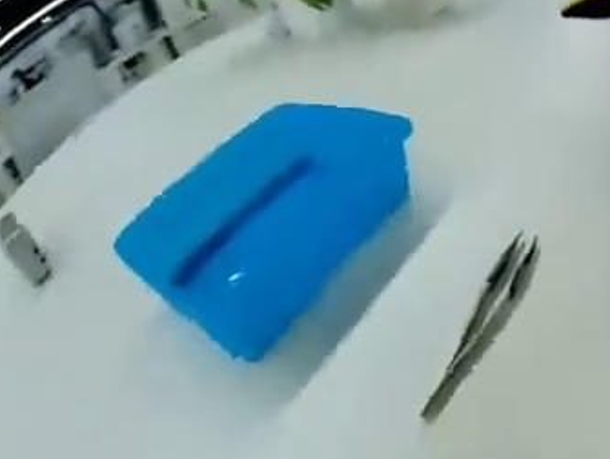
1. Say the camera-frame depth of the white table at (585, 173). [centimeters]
Roughly 22.3 cm.
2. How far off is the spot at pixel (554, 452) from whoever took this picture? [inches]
4.4 in, roughly.
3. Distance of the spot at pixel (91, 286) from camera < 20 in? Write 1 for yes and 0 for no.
1
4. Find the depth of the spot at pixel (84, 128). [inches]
33.5 in.
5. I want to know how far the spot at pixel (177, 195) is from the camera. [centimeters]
25.2 cm, roughly.
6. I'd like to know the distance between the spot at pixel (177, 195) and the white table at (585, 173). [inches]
Straight line: 11.2 in.
